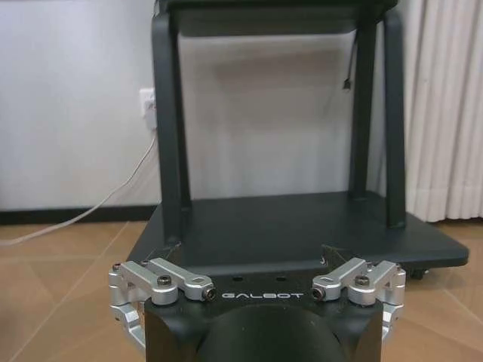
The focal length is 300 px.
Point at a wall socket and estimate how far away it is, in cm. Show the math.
Location: (146, 93)
Edge pixels: (146, 88), (150, 129)
Apparent span = sqrt((150 - 146)^2 + (129 - 88)^2) = 41 px
Physical span ≈ 12.5 cm
Depth = focal length * physical span / apparent span = 300 * 12.5 / 41 = 91.5 cm
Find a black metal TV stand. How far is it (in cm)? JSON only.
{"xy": [267, 233], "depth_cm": 69.4}
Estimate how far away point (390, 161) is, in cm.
66.7
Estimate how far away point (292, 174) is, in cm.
98.2
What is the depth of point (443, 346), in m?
0.471
